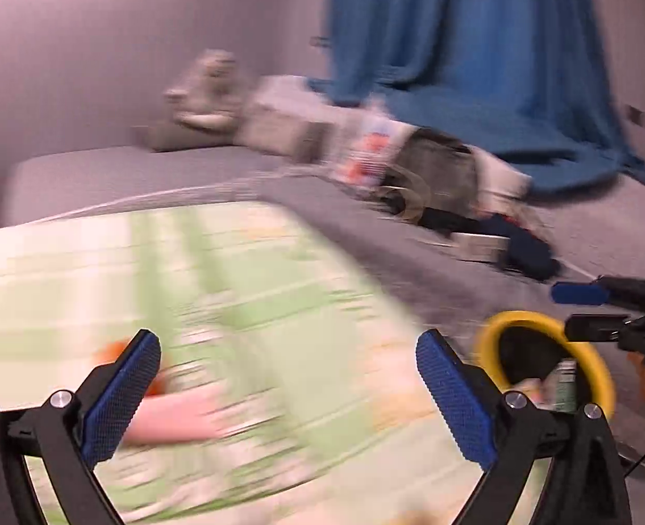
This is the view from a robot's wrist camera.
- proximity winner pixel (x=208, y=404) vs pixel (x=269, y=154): pixel (x=208, y=404)
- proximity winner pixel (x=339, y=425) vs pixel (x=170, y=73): pixel (x=339, y=425)
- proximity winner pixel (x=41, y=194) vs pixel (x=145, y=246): pixel (x=145, y=246)
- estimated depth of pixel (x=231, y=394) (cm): 25.5
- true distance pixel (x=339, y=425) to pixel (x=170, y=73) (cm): 210.1
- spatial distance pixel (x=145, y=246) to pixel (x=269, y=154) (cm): 138.3
